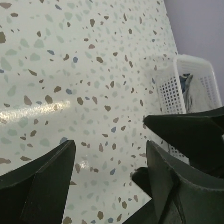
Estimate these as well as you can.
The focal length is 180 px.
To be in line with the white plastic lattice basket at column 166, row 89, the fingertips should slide 6.0 in right.
